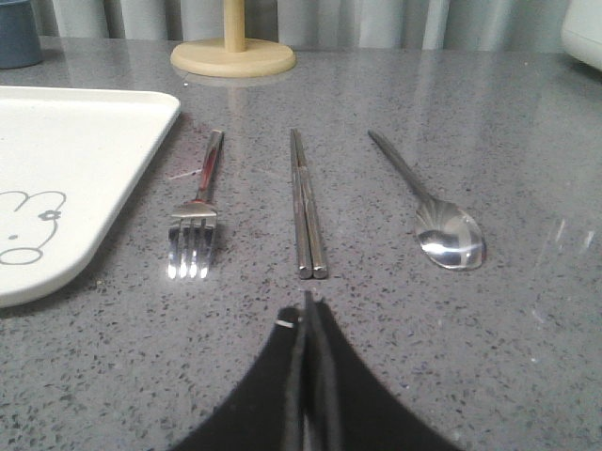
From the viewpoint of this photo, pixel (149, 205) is 27.8 centimetres away.
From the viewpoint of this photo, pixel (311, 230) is 25.8 centimetres away.
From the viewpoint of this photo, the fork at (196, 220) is 24.4 centimetres away.
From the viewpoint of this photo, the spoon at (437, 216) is 27.6 centimetres away.
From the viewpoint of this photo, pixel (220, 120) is 40.2 centimetres away.
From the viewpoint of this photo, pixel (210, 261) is 23.4 centimetres away.
